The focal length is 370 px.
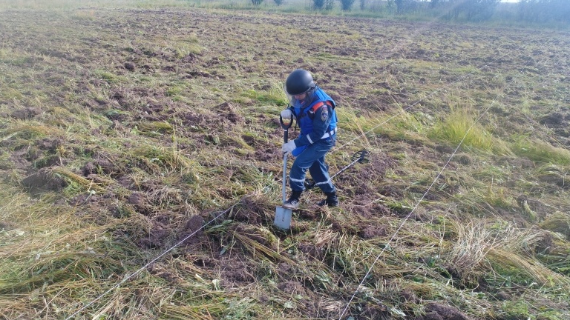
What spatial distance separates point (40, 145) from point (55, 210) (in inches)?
66.3

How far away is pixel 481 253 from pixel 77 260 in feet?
11.7

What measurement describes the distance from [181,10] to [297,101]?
27020 mm

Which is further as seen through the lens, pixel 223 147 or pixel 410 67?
pixel 410 67

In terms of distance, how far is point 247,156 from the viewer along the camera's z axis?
5304 mm

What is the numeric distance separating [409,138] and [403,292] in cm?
362

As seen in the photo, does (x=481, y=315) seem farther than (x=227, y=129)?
No

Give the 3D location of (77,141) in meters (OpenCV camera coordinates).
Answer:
(-2.88, -0.26, 5.18)

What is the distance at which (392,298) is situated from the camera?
116 inches

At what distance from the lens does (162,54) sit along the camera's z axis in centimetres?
1056

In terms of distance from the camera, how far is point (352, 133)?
632 centimetres

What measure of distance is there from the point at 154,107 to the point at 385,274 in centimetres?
522

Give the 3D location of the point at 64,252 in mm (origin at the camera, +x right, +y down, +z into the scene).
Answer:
(-1893, 795, 3204)

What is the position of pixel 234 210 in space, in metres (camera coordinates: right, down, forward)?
(-0.53, 0.53, 3.94)

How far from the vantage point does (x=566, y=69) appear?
12.3 meters

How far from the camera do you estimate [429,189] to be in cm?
454

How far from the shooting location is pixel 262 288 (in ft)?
9.96

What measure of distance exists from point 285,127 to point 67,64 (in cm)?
765

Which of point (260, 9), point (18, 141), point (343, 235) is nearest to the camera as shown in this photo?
point (343, 235)

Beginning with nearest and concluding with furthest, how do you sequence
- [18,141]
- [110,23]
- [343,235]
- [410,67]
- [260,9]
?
[343,235] < [18,141] < [410,67] < [110,23] < [260,9]

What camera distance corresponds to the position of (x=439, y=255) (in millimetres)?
3411

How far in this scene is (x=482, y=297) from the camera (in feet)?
9.85

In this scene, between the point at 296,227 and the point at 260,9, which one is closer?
the point at 296,227
